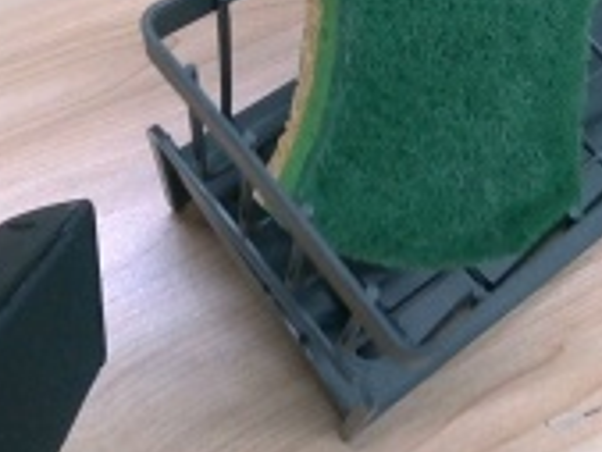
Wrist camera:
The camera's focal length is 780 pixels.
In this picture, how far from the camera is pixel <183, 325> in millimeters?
Roughly 240 millimetres

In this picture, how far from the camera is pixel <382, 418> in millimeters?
Roughly 235 millimetres

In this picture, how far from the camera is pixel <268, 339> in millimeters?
Roughly 241 millimetres

